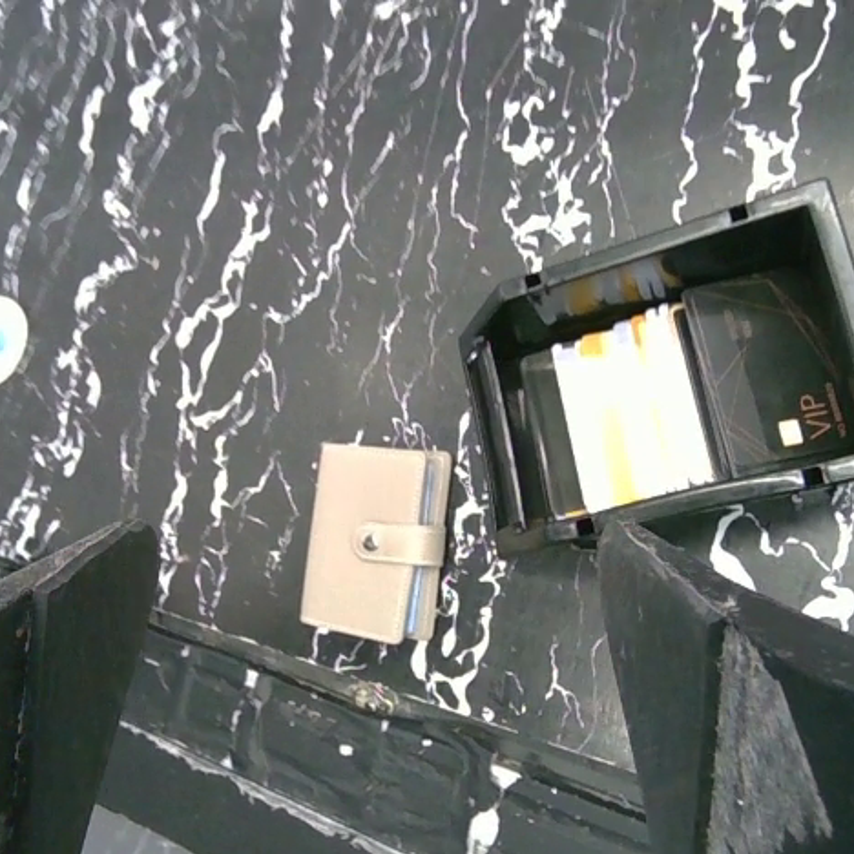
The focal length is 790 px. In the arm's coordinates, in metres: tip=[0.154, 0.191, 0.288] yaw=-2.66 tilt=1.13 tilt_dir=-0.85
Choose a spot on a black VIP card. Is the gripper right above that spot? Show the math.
Black VIP card: pixel (770, 374)
Where the gripper would land: (645, 576)
Offset right in the image ≈ 0.066 m
Offset up in the image ≈ 0.087 m
Image right, in the arm's axes = (cos(yaw), sin(yaw)) = (cos(-2.66), sin(-2.66)) = (-0.886, -0.463)
Image up, in the arm's axes = (-sin(yaw), cos(yaw)) = (0.463, -0.886)
Move = offset right × image right + offset up × image up = 0.066 × (-0.886, -0.463) + 0.087 × (0.463, -0.886) = (-0.018, -0.108) m
Goal = tip + move = (0.154, 0.191) + (-0.018, -0.108) = (0.136, 0.083) m
Distance to move = √((-0.018)² + (-0.108)²) = 0.109 m
Lined up (within 0.02 m)? 0.109 ≥ 0.02, so no
